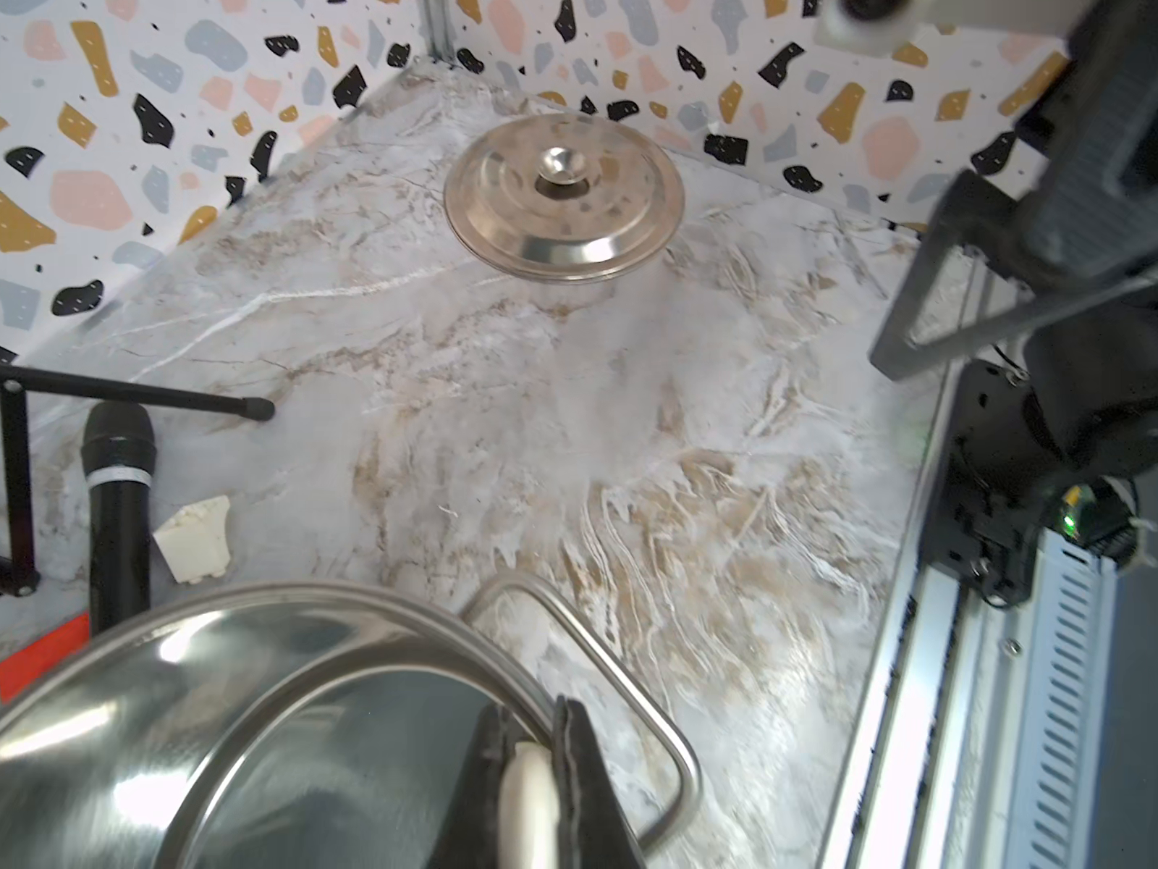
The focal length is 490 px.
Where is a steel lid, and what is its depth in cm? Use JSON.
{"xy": [561, 191], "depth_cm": 52.3}
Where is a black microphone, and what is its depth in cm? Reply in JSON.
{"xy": [118, 439], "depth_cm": 36.2}
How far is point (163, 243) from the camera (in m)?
0.521
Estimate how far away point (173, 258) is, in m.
0.505
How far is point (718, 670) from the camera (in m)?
0.330
